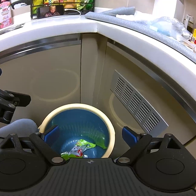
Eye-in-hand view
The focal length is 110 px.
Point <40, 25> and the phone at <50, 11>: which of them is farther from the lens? The phone at <50, 11>.
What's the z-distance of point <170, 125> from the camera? About 21.4 centimetres.
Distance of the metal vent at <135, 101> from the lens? About 30.5 centimetres.
